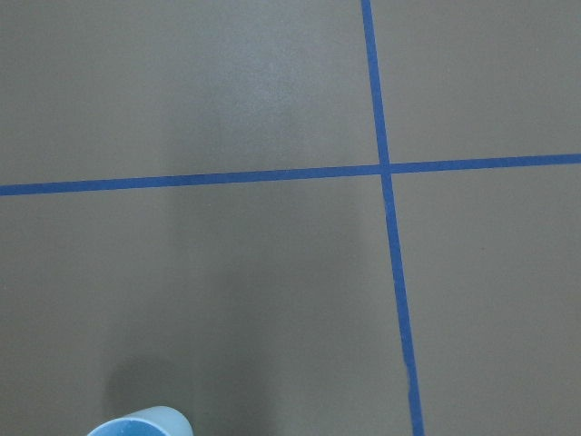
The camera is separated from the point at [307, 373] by 368 mm.
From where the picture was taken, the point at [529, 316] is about 384 mm away.
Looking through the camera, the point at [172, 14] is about 428 mm away.
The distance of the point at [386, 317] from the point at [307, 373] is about 86 mm.
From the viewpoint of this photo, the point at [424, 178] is 405 mm away.
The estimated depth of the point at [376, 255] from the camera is 389 mm.
